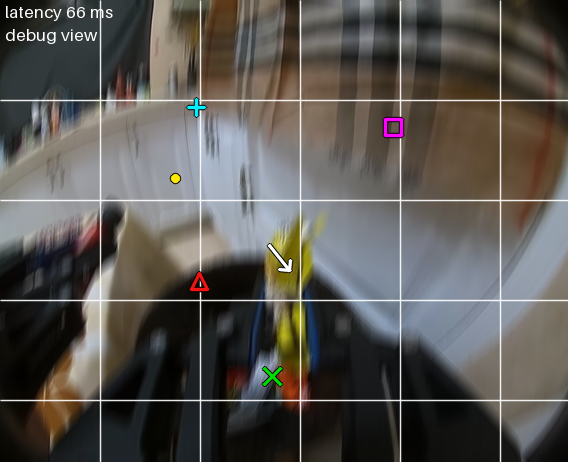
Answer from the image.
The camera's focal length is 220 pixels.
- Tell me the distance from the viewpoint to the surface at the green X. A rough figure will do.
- 24 cm.
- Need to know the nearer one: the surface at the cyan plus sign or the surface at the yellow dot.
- The surface at the cyan plus sign.
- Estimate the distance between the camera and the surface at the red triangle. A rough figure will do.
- 30 cm.
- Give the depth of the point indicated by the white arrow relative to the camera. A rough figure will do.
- 11 cm.
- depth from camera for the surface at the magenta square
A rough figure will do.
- 16 cm.
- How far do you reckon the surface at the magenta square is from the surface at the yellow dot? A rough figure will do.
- 108 cm.
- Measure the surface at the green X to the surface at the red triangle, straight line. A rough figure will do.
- 17 cm.
